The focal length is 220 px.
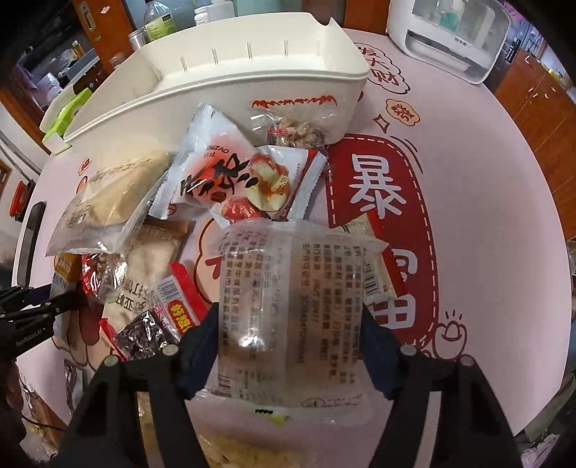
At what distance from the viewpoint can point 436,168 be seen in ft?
0.612

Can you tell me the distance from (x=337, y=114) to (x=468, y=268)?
0.179 meters

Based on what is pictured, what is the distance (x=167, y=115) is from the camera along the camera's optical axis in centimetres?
13.5

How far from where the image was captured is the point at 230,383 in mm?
91

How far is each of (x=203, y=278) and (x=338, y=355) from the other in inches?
4.48

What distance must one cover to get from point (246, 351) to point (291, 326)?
25 mm

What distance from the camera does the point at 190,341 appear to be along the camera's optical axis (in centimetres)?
7.9

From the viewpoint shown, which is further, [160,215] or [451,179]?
[451,179]

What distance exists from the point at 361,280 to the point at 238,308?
0.060 metres

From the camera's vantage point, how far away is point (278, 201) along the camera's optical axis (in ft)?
0.448

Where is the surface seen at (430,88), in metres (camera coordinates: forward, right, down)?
(0.241, 0.242, -0.271)

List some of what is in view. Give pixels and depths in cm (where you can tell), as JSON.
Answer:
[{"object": "white appliance", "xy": [449, 36]}, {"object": "white bin", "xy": [251, 83], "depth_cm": 11.6}, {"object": "red date snack bag", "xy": [234, 179], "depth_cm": 12.3}, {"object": "pink cartoon mat", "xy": [485, 215]}]

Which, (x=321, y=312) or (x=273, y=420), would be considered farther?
(x=273, y=420)

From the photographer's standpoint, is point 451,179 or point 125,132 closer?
point 125,132

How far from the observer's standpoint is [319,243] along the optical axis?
104 mm

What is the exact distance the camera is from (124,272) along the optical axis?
12.8 cm

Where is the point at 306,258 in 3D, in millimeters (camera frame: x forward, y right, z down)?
(102, 8, 5)

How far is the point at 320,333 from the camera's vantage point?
0.310 ft
